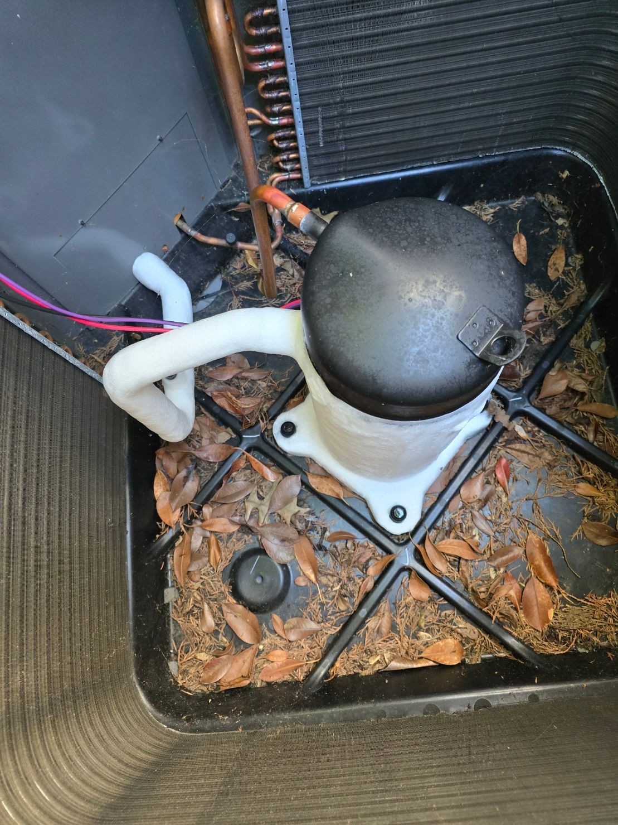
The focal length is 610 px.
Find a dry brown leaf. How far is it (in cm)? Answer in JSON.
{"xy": [540, 560], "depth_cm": 78.3}
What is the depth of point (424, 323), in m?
0.480
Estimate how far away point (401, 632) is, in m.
0.764
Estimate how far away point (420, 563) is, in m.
0.785
